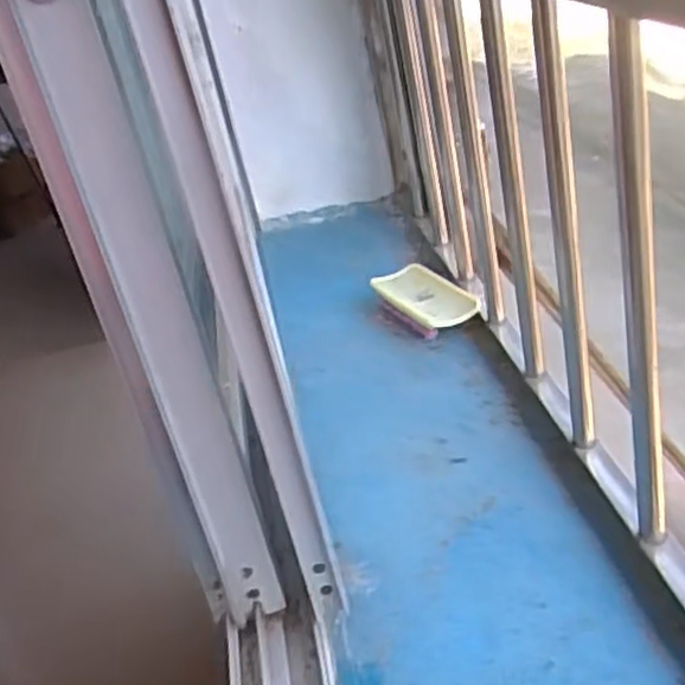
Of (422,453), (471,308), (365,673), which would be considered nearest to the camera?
(365,673)

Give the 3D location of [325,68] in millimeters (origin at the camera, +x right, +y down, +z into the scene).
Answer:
(-20, -364, 1117)

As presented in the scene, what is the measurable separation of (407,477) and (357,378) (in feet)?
0.536

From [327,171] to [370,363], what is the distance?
44.6 centimetres

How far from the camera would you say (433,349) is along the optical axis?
83.9 cm

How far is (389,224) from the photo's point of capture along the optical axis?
1144mm

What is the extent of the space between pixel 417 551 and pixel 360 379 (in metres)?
0.245

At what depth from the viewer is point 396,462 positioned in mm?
690

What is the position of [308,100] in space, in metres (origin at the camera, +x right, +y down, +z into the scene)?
(-0.043, -0.330, 1.148)

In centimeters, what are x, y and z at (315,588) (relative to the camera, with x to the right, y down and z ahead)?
(-1.4, 14.8, 52.8)

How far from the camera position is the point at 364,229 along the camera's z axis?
3.798 ft

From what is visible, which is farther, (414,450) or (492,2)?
(414,450)

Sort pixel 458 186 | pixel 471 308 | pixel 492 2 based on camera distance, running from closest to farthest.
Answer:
pixel 492 2
pixel 471 308
pixel 458 186

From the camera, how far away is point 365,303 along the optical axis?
0.930 m

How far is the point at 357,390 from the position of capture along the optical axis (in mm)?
800

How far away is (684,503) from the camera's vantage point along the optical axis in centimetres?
134.5

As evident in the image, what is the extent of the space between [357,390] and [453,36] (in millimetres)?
355

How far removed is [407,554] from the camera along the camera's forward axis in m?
0.597

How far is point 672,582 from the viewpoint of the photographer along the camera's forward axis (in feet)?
1.700

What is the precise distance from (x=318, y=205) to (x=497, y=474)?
2.122ft

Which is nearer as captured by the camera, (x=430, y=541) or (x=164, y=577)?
(x=430, y=541)

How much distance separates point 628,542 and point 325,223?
2.388 ft

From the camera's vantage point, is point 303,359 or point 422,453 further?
point 303,359
